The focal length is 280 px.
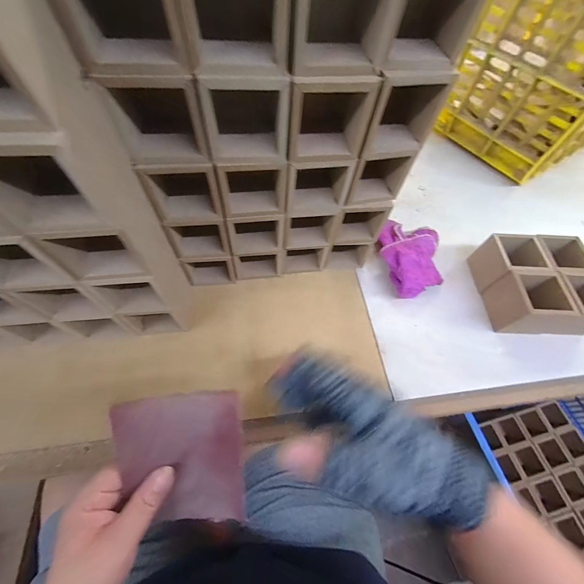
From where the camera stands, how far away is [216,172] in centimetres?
23.4

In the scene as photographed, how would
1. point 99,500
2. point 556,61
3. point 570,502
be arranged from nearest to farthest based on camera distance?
point 99,500, point 556,61, point 570,502

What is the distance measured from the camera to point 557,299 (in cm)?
34.0

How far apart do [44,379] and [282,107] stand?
374mm

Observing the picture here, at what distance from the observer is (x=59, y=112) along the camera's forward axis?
142mm

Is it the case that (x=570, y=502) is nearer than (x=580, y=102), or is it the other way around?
(x=580, y=102)

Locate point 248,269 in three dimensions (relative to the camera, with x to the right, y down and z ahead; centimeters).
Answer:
(-6.1, -3.2, 38.7)

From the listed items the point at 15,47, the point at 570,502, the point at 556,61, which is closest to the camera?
the point at 15,47

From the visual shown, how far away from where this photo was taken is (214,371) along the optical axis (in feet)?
1.029

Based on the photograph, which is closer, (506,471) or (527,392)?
(527,392)

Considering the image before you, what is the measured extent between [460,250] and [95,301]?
0.487 meters

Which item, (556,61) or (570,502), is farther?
(570,502)

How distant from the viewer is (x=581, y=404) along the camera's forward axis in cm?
95.5

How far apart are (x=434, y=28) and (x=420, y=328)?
0.300 meters

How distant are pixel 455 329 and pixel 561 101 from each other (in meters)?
0.383

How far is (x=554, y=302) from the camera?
0.341 m

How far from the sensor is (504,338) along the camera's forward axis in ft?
1.188

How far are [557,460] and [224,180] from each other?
86.5 centimetres

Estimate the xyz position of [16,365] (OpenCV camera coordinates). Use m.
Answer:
(-0.323, 0.086, 0.323)

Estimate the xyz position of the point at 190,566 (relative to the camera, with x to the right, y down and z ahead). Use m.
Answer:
(-0.108, 0.293, 0.294)

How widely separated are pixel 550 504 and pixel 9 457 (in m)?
0.899

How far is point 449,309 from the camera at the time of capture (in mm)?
382

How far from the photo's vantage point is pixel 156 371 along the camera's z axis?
1.052 feet
